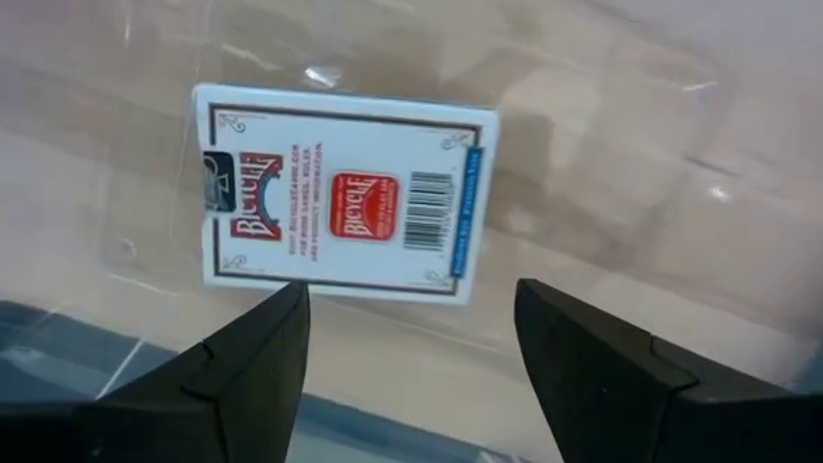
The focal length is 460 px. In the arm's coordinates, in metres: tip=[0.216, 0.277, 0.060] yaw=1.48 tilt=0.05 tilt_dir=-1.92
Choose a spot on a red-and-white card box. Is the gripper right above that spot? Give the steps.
Red-and-white card box: pixel (346, 196)
Where the gripper would land: (418, 239)
Gap right in the image ≈ -0.022 m
Gap up in the image ≈ 0.015 m
Image right, in the arm's axes = (cos(yaw), sin(yaw)) = (cos(1.48), sin(1.48)) = (0.091, 0.996)
Image up, in the arm's axes = (-sin(yaw), cos(yaw)) = (-0.996, 0.091)
Move = gap right * image right + gap up * image up = -0.022 * (0.091, 0.996) + 0.015 * (-0.996, 0.091) = (-0.017, -0.021) m
New position = tip + move = (0.216, 0.277) + (-0.017, -0.021) = (0.199, 0.256) m
Distance to move = sqrt((-0.017)^2 + (-0.021)^2) = 0.027 m
Lined up (within 0.02 m)? 0.027 >= 0.02, so no
